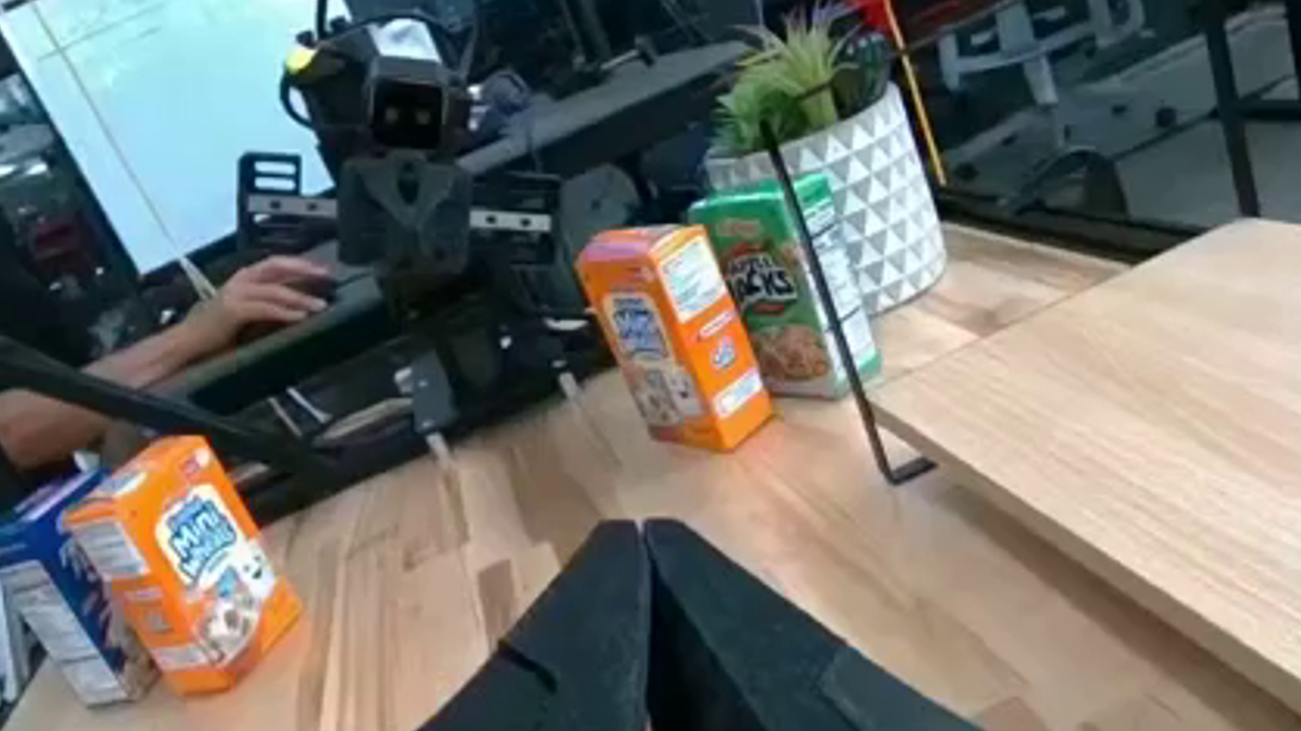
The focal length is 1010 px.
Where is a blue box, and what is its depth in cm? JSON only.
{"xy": [32, 555], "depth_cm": 54.9}
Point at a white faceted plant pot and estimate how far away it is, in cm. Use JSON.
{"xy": [863, 150], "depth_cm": 62.0}
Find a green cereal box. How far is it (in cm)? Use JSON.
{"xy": [745, 216], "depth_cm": 56.7}
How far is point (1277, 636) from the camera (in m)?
0.249
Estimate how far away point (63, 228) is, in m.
2.851
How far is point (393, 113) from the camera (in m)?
0.587
